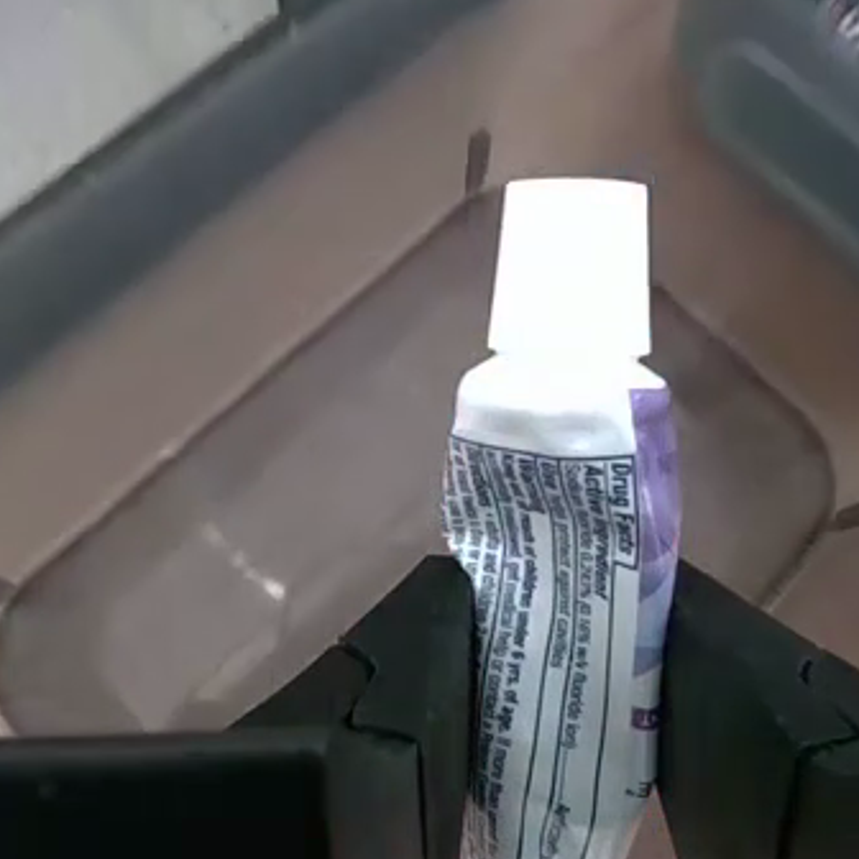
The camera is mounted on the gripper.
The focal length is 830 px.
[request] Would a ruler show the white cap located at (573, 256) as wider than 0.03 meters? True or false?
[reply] false
